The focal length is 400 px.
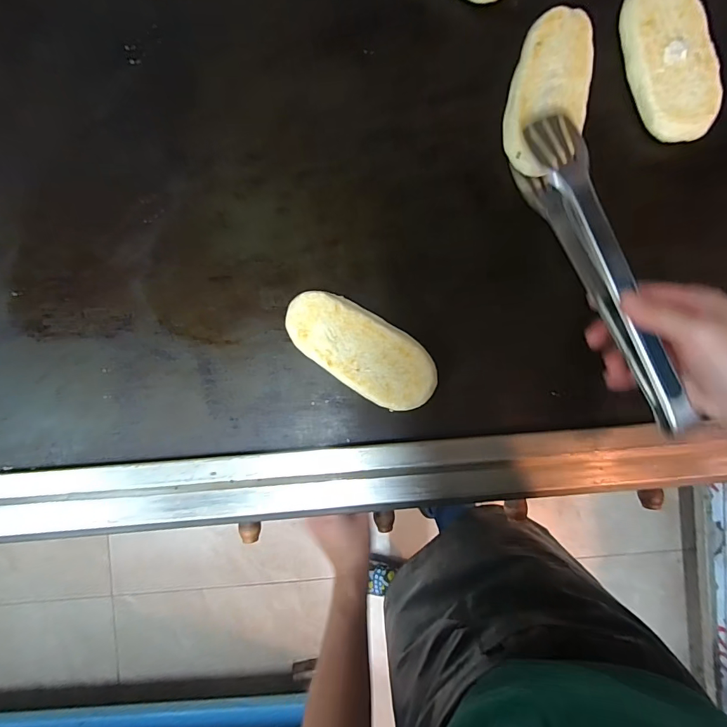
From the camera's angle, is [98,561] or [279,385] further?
[98,561]

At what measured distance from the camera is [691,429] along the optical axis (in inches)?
12.47

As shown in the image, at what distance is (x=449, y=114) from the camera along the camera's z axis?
37.8 cm

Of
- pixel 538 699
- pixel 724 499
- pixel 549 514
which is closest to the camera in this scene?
pixel 538 699

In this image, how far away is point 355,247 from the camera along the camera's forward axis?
0.380 meters

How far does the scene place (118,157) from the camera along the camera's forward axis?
1.246ft

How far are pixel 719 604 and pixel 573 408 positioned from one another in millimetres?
1291

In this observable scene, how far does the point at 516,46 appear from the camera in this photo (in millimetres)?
375

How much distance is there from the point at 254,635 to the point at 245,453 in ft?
4.376

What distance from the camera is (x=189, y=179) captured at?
38.0 cm

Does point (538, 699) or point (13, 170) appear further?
point (13, 170)

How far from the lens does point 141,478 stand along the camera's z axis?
1.235ft

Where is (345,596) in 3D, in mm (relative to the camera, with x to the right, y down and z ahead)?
(-22, 283, 491)

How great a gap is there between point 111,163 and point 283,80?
0.181 m

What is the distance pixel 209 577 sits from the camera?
53.06 inches

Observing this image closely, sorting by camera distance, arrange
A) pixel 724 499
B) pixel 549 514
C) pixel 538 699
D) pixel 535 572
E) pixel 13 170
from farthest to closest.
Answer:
pixel 549 514
pixel 724 499
pixel 535 572
pixel 13 170
pixel 538 699

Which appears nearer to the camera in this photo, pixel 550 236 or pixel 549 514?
pixel 550 236

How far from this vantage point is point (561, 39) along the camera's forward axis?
0.354 metres

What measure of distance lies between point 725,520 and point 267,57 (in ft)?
4.890

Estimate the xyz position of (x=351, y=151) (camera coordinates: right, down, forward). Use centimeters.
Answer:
(-1.1, -20.2, 38.6)

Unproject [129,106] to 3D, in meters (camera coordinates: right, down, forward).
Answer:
(-0.220, -0.242, 0.380)

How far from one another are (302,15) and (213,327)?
31.2 centimetres

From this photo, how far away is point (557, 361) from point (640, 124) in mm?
232
